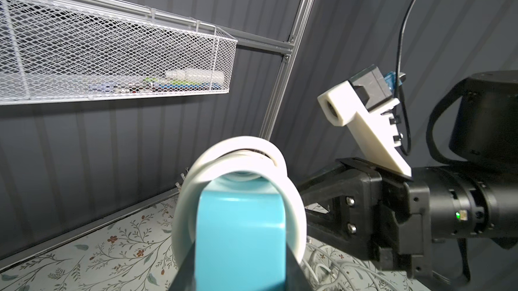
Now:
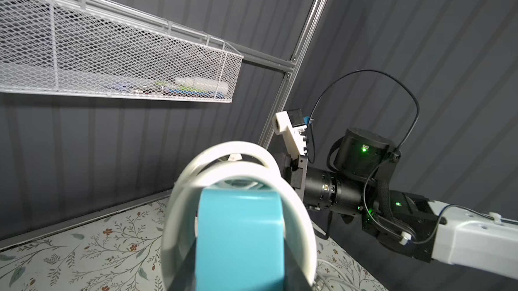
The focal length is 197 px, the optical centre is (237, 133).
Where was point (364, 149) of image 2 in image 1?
moved
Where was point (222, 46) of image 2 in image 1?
[214, 32]
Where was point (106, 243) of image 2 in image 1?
[112, 251]
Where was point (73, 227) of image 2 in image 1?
[76, 238]
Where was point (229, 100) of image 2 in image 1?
[226, 90]
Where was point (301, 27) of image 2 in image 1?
[297, 4]
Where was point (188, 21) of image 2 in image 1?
[174, 7]
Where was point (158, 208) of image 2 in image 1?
[162, 209]
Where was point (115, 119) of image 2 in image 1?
[106, 123]
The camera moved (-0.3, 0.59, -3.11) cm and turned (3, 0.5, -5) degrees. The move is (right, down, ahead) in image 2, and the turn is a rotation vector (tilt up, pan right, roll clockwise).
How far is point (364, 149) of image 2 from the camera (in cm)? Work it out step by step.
Same point in image 1: it moved, so can't triangulate
Depth by eye ≈ 27.3 cm
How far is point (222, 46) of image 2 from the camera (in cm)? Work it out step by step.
Same point in image 1: (214, 32)
Lens distortion: small, but non-square pixels can throw off triangulation
Depth by eye ≈ 52.1 cm
